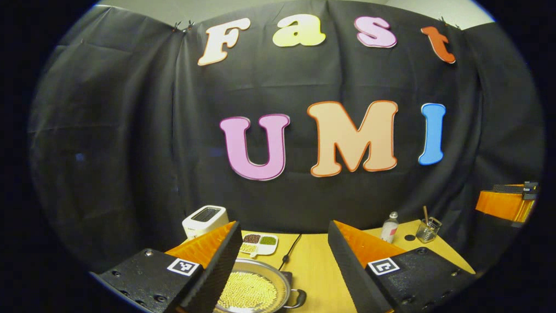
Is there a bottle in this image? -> Yes
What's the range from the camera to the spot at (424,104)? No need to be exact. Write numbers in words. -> Four hundred ninety millimetres
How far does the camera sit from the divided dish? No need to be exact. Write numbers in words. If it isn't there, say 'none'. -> Six hundred twenty-seven millimetres
